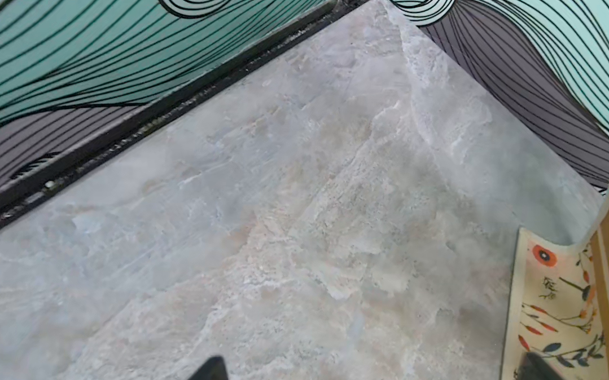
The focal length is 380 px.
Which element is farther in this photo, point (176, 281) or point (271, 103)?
point (271, 103)

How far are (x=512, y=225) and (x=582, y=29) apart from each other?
0.236 metres

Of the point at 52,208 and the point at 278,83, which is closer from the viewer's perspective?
the point at 52,208

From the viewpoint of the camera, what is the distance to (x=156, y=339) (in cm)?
27.2

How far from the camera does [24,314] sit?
0.866ft

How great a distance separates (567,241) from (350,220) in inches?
10.51

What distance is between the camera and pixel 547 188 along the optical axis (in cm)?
42.3

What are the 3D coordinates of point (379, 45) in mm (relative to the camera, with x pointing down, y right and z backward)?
(-167, 93, -450)

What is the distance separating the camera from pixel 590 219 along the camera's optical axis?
421mm

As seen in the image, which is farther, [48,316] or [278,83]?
[278,83]

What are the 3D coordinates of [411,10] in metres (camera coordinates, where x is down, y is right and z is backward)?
(-0.242, 0.154, -0.511)

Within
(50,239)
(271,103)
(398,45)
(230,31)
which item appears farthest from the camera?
(398,45)

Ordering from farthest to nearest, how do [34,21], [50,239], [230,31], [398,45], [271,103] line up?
[398,45] > [230,31] > [271,103] > [50,239] > [34,21]

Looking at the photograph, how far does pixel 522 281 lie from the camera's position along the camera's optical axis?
356 millimetres

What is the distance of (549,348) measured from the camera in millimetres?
327

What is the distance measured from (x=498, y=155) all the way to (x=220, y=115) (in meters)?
0.316

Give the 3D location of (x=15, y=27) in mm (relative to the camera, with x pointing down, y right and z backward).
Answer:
(-91, -165, -250)

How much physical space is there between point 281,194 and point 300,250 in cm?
4.8

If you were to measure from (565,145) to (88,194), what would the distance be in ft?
1.765

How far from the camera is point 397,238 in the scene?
34.4 centimetres

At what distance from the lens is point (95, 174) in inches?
12.07

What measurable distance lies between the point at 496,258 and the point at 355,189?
15.9 centimetres

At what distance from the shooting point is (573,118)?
0.444 m
